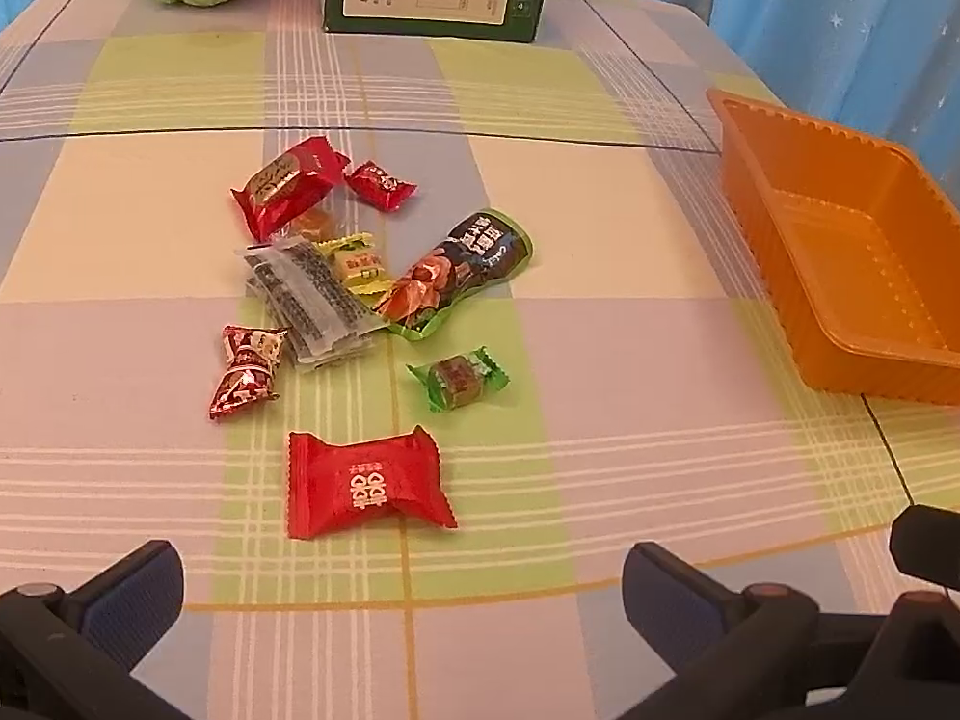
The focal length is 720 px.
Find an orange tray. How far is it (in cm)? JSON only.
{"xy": [892, 302], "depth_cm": 44.9}
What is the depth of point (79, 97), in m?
0.497
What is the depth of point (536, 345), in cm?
37.8
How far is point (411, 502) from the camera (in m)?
0.286
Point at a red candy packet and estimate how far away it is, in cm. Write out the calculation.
Pixel: (339, 489)
Edge pixels: (289, 486), (439, 479)
Span in the image = sqrt((439 - 289)^2 + (486 - 479)^2) = 150 px
Real span: about 6.3 cm
Depth = focal length * real span / span in the image = 720 * 6.3 / 150 = 30.2 cm
